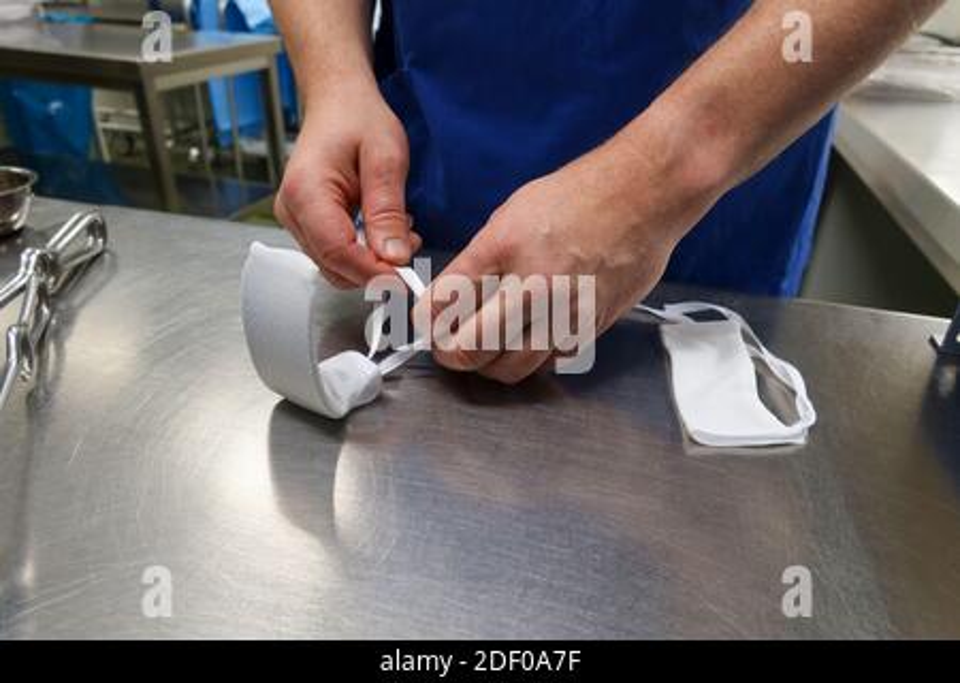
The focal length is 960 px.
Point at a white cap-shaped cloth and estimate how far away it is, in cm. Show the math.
Location: (297, 334)
Opposite edges: (252, 246), (346, 413)
Size in the image = √((346 − 252)² + (413 − 246)²) = 192 px
Real size ≈ 10.0 cm
Depth = focal length × real size / size in the image = 960 × 10.0 / 192 = 50.0 cm
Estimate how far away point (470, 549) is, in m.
0.444
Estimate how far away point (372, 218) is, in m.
0.595
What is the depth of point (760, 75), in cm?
48.2
